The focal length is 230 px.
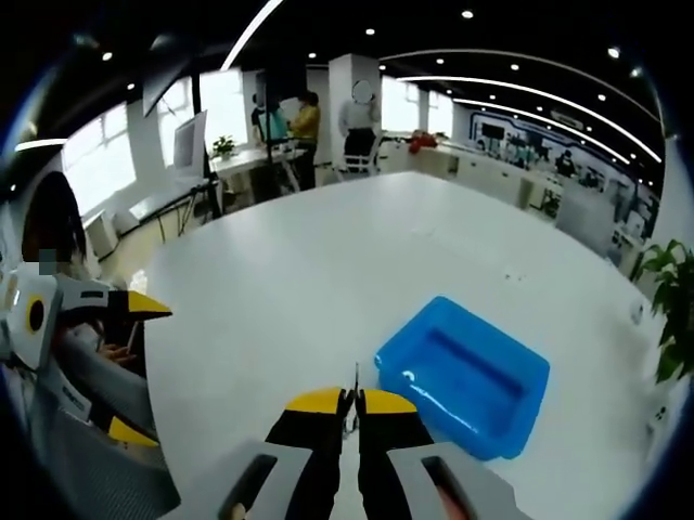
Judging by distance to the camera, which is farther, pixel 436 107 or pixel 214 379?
pixel 436 107

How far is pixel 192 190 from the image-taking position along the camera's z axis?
0.540 meters

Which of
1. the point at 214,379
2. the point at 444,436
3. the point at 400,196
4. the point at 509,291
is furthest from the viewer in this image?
the point at 400,196

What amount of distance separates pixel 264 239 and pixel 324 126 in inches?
174.88

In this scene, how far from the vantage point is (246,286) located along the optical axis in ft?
1.162

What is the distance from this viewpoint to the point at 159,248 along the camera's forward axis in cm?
47.9

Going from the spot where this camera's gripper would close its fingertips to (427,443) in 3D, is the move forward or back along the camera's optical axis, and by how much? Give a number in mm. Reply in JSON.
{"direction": "back", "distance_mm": 72}

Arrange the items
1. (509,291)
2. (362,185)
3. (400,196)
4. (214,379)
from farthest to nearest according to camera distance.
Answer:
(362,185)
(400,196)
(509,291)
(214,379)

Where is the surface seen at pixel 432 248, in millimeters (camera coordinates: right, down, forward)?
(167, -54, 445)

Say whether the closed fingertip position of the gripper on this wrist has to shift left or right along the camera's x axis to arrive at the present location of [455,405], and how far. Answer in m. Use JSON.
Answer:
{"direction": "right", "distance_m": 0.108}

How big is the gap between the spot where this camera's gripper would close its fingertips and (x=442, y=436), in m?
0.139

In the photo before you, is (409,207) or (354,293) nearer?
(354,293)

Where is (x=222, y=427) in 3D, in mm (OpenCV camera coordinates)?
(-133, 159, 173)

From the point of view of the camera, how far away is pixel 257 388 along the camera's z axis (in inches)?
8.55

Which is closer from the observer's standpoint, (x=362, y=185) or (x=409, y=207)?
(x=409, y=207)

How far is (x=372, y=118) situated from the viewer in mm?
2060

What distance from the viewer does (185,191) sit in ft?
1.765

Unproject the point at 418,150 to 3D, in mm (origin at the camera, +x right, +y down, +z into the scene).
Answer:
(862, -1592, 2509)

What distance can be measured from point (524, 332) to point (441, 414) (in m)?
0.213

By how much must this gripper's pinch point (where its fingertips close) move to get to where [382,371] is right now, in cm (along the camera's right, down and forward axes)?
(2.6, 2.7, 7.3)

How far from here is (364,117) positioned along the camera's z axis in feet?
6.694

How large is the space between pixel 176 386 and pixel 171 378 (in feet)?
0.052

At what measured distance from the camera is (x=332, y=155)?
4.037 meters

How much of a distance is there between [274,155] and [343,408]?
2.125 meters

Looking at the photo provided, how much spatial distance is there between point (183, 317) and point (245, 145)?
4443 mm

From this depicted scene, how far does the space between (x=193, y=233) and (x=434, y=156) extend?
9.846ft

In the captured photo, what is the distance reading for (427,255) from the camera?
1.397ft
